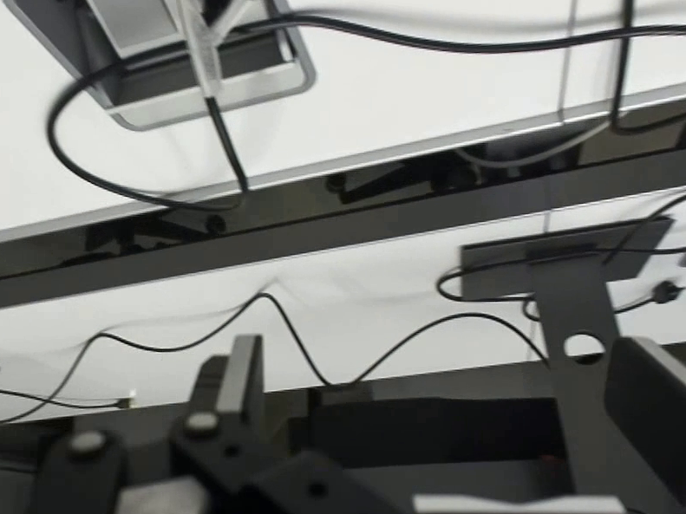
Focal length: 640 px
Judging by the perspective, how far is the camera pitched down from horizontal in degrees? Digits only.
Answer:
25
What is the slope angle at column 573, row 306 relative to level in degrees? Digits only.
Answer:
84
